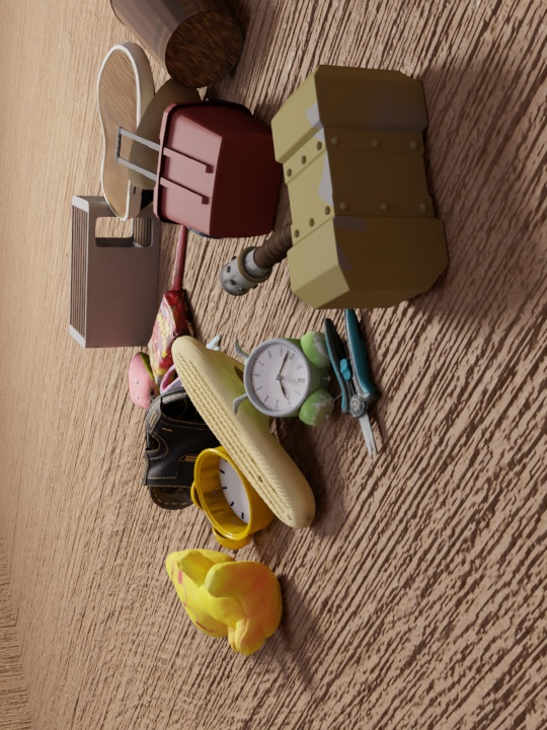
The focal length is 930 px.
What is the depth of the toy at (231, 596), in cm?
112.6
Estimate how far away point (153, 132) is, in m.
1.191
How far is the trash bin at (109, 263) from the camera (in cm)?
149.2
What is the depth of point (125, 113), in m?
1.236
